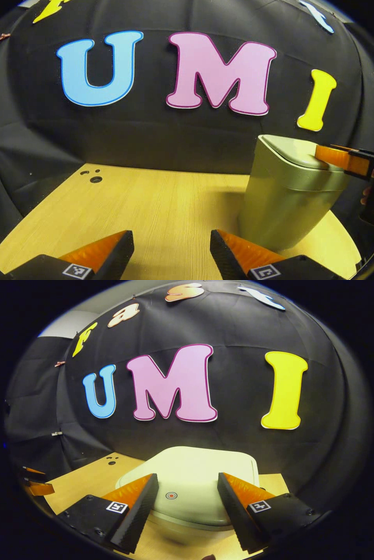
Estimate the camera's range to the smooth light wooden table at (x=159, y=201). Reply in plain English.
Measured from the camera, the smooth light wooden table at (x=159, y=201) is 49.6 cm away.
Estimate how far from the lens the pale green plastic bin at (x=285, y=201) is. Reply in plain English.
From the lens, the pale green plastic bin at (x=285, y=201) is about 24.0 cm away.
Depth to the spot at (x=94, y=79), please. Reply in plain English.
Along the camera's viewing axis, the spot at (x=94, y=79) is 46.8 cm out.
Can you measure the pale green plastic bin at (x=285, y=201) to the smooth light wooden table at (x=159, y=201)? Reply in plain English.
Taking depth into account, the pale green plastic bin at (x=285, y=201) and the smooth light wooden table at (x=159, y=201) are 38.7 cm apart.
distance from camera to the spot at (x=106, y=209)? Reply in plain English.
The camera is separated from the spot at (x=106, y=209) by 42.5 cm.
